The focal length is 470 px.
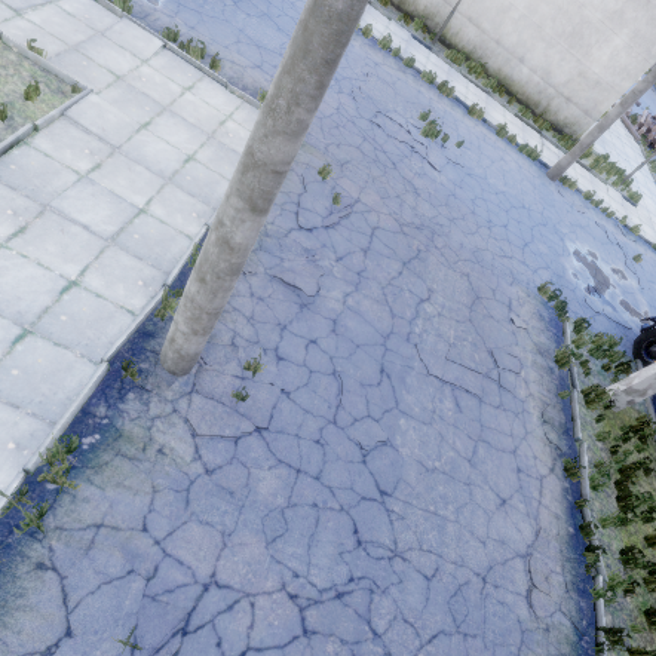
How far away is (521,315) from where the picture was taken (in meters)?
12.3

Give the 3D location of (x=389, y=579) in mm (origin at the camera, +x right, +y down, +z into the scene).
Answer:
(873, 3585, 6430)

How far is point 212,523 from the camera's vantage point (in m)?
5.77

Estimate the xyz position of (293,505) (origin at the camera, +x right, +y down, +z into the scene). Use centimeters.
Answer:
(-49, 249, 641)

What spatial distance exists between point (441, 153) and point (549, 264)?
15.9ft

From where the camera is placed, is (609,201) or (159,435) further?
(609,201)

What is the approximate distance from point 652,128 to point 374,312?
3298cm

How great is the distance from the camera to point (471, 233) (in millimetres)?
13559

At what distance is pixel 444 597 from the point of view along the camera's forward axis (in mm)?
6669

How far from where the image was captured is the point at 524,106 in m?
22.3

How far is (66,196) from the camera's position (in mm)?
7630

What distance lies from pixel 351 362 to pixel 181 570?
14.5ft

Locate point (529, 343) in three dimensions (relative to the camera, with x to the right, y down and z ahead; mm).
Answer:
(4967, 439, 11762)

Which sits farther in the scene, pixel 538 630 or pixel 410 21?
pixel 410 21

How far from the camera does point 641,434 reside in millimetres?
11736

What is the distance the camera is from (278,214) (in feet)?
32.6

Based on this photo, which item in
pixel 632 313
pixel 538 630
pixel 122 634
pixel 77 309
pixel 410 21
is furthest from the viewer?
pixel 410 21

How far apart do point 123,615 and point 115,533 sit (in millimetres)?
868

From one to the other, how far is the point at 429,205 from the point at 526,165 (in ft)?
26.0

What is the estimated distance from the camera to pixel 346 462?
7.24 metres

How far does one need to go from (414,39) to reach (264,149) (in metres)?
20.0

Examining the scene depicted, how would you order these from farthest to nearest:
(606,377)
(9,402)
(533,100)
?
(533,100)
(606,377)
(9,402)

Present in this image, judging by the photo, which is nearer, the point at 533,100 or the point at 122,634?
the point at 122,634
